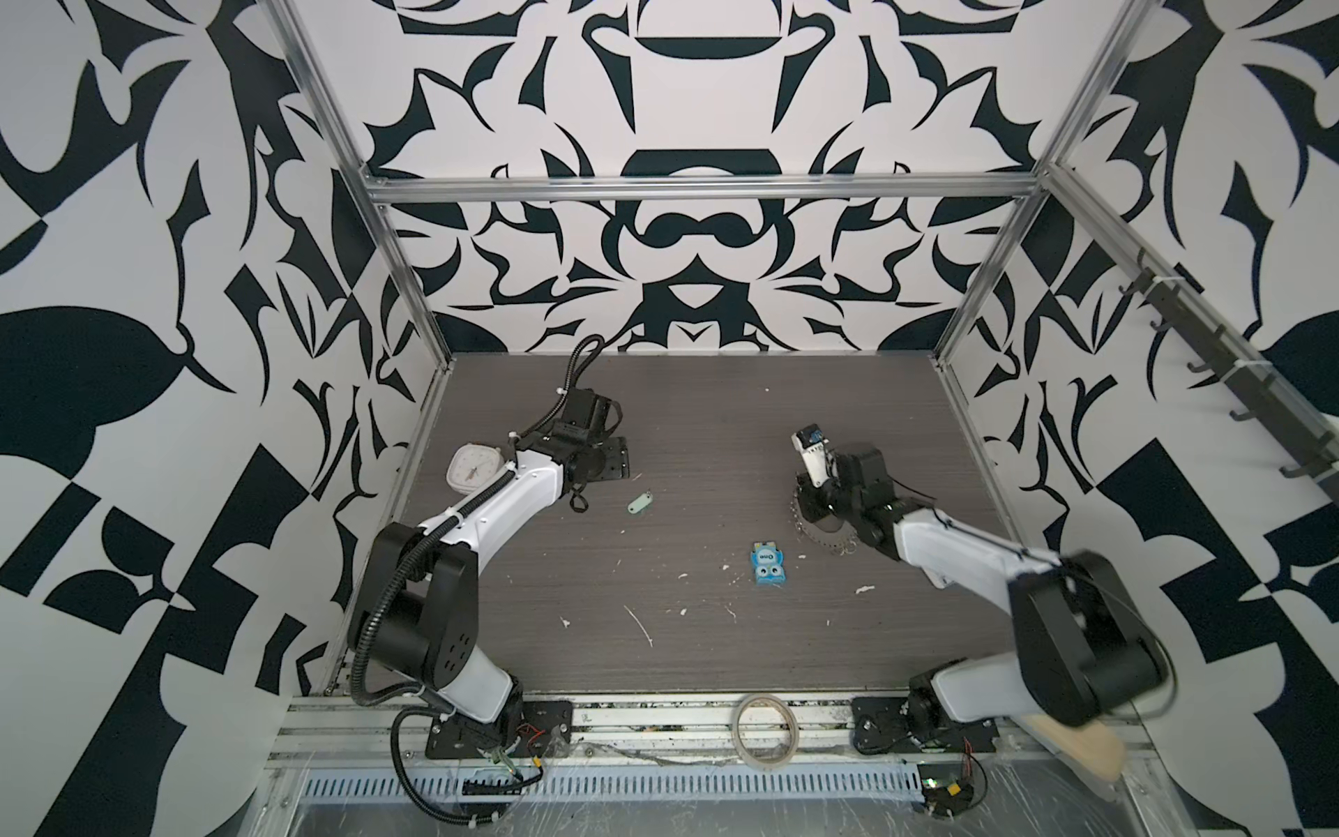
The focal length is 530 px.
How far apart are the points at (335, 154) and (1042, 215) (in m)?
1.247
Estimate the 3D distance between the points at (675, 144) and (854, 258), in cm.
43.5
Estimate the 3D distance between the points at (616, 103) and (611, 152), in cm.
7.9
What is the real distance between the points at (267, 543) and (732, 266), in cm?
92.2
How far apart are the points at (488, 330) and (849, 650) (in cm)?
98.0
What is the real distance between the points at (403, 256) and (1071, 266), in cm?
121.9
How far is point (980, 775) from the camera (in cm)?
70.6
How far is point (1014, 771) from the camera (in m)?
0.724
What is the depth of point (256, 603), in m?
0.711
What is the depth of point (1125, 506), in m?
0.788
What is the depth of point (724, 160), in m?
0.931
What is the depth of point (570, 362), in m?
0.717
